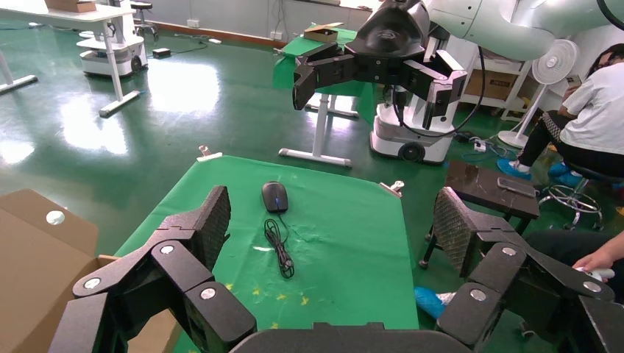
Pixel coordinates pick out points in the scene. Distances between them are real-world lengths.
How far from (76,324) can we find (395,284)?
732 mm

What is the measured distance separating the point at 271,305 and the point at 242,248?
6.87 inches

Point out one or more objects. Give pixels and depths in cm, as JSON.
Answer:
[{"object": "black mouse", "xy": [274, 195], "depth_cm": 92.5}]

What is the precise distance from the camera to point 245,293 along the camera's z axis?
682 mm

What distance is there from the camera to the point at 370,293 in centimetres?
70.6

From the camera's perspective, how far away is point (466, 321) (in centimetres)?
7.6

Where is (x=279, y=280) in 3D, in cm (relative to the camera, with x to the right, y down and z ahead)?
(-7.3, 22.4, 71.4)

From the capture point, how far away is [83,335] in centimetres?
7.4

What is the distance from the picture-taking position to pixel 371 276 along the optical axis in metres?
0.75

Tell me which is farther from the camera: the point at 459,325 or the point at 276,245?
the point at 276,245

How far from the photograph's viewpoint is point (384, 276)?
0.75 metres

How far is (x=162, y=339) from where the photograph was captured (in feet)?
1.67

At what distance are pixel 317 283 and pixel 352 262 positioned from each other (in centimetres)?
10.7

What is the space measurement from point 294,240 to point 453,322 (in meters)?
0.76

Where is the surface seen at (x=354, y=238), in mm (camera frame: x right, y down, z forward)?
(110, 154, 846)

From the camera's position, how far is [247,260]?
0.76 m
